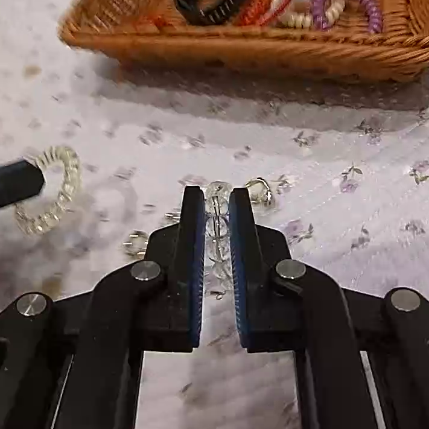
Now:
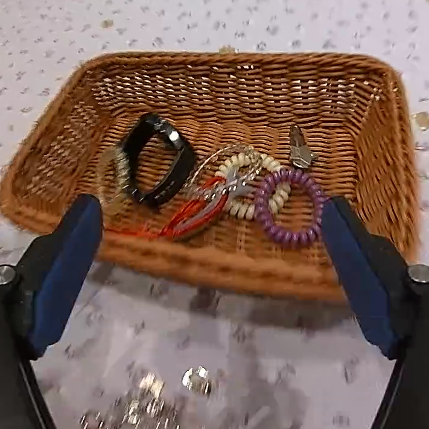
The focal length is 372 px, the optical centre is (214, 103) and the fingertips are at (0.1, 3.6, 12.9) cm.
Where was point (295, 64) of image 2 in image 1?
out of view
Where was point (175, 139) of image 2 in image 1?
out of view
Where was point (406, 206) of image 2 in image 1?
out of view
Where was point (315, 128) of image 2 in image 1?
out of view
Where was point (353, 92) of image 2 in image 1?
out of view
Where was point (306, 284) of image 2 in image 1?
[367, 45]
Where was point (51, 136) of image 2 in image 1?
out of view
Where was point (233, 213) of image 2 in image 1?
[290, 24]
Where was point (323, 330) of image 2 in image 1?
[388, 133]
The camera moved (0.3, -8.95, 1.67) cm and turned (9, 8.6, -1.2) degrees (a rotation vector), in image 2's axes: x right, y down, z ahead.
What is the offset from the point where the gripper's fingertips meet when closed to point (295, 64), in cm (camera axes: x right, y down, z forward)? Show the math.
Match in image 1: out of view, so can't triangulate
Depth ~ 29.7 cm
Right of the camera = (x - centre x) * depth / focal length = (295 - 214) * 29.7 / 372 = 6.5 cm
Down from the camera = (y - centre y) * depth / focal length = (64 - 103) * 29.7 / 372 = -3.1 cm
Offset = (right, down, depth) - fingertips = (6.5, -3.1, 29.7) - (0.1, 3.6, 12.9) = (6.4, -6.7, 16.8) cm
Would closing now pinch that exact spot? no
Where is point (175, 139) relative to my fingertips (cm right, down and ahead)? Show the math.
Match in image 1: out of view, so can't triangulate
Depth ~ 26.2 cm
Right of the camera = (x - centre x) * depth / focal length = (175 - 214) * 26.2 / 372 = -2.7 cm
Down from the camera = (y - centre y) * depth / focal length = (139 - 103) * 26.2 / 372 = 2.5 cm
Offset = (right, down, depth) - fingertips = (-2.7, 2.5, 26.2) - (0.1, 3.6, 12.9) = (-2.8, -1.1, 13.3) cm
Would closing now pinch that exact spot? no
